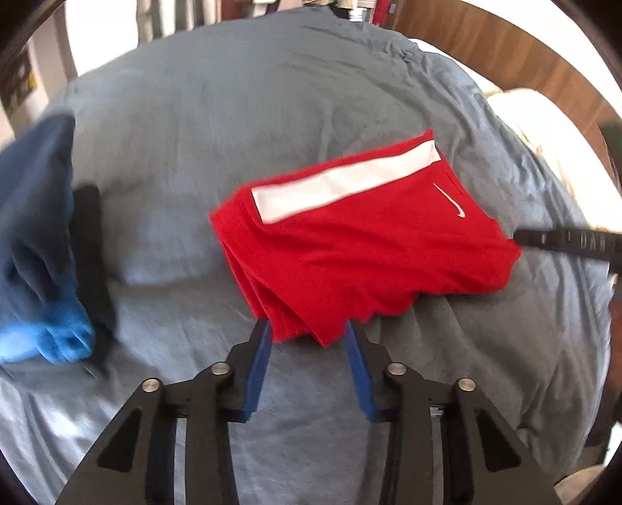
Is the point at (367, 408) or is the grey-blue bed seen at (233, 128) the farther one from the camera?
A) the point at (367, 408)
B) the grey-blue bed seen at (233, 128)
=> B
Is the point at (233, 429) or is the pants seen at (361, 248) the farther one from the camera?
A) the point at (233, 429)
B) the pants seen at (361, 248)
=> B
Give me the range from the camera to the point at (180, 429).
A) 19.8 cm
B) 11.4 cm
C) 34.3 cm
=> B
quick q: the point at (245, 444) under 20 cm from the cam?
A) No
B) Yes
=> B
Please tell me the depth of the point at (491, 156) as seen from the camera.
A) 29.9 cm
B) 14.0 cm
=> A
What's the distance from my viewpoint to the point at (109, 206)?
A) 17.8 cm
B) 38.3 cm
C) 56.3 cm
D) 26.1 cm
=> A
